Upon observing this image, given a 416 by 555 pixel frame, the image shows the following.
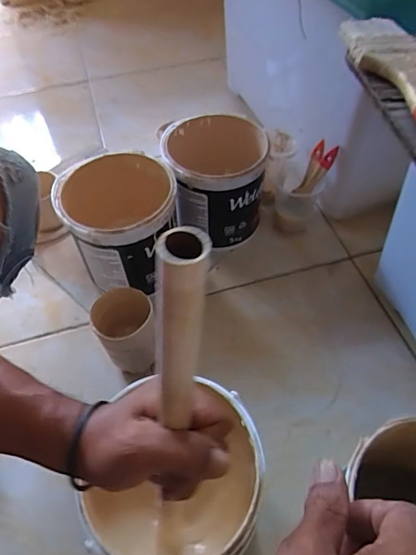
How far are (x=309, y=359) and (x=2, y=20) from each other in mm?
1521

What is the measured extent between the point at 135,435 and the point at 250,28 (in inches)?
43.22

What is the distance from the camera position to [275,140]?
836mm

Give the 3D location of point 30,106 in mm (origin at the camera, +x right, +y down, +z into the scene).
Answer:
(-510, -493, 1190)

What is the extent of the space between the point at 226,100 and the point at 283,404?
0.825 meters

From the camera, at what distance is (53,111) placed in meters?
1.136

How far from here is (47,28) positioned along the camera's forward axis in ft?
4.501

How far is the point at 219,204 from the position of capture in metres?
0.707

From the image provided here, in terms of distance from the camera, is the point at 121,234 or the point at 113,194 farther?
the point at 113,194

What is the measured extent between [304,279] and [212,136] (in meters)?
0.313

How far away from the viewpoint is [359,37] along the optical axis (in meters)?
0.401

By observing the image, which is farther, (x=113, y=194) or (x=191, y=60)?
(x=191, y=60)

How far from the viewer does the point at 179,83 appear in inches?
45.92

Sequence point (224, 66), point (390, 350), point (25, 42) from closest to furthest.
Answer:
point (390, 350), point (224, 66), point (25, 42)

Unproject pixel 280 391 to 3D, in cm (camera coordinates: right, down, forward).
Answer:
(10.9, 17.0, 65.1)

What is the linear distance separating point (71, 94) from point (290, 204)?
76.1 cm

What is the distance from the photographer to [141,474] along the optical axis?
28.8cm

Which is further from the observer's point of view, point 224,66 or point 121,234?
point 224,66

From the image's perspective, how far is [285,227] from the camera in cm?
82.1

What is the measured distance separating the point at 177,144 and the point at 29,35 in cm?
98.9

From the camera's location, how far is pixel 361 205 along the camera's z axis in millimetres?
801

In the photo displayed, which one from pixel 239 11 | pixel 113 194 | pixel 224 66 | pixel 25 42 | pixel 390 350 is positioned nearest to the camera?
pixel 390 350

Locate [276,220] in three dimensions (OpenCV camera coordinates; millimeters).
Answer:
(133, -111, 826)
